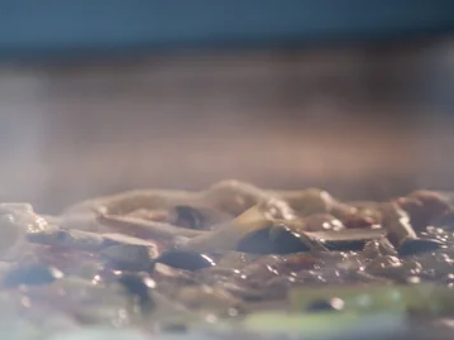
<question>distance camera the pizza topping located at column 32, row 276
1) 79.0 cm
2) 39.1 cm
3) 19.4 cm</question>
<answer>2</answer>
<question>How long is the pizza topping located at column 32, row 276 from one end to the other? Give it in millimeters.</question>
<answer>18 mm</answer>
